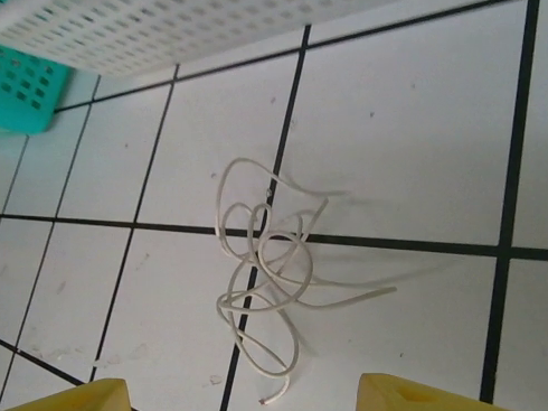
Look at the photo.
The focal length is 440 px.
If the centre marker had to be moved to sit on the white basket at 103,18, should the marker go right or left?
left
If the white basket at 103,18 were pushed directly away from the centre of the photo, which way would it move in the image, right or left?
left
